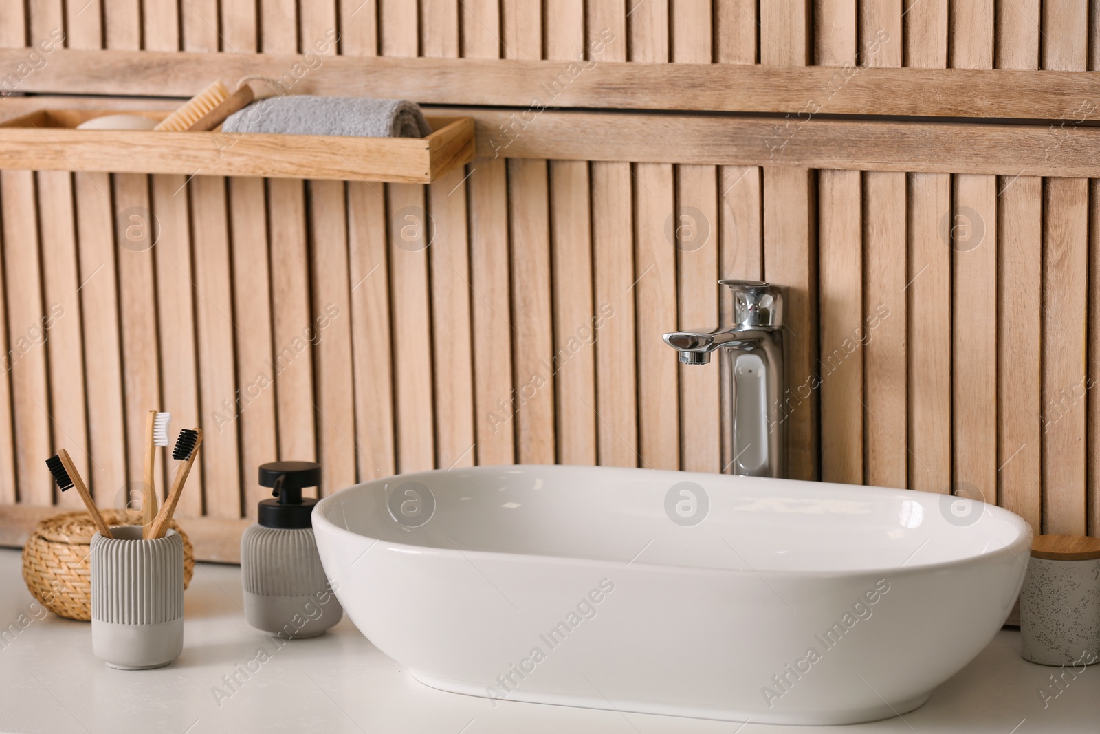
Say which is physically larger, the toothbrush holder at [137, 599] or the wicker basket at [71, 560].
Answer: The wicker basket
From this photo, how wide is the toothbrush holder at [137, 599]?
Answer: 0.07m
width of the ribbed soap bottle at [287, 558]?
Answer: 0.07m
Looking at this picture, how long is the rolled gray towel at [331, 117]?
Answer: 0.16m
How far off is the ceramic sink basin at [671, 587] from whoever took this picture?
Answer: 1.30m
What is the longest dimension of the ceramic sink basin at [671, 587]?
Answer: 0.50m
